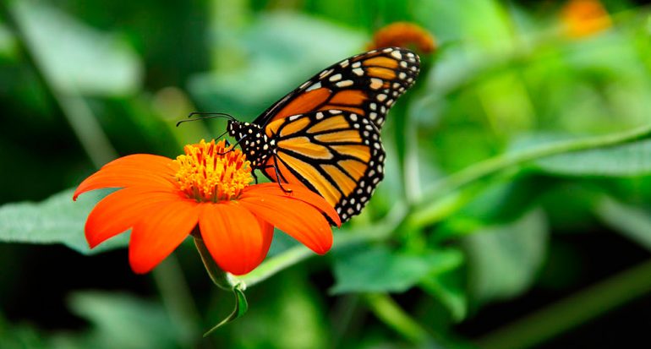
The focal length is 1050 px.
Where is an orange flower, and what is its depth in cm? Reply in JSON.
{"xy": [202, 208], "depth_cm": 26.1}
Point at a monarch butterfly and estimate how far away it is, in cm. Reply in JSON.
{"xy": [331, 128], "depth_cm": 33.8}
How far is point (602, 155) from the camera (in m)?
0.339
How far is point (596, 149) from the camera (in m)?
0.343
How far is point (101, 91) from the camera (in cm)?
48.1
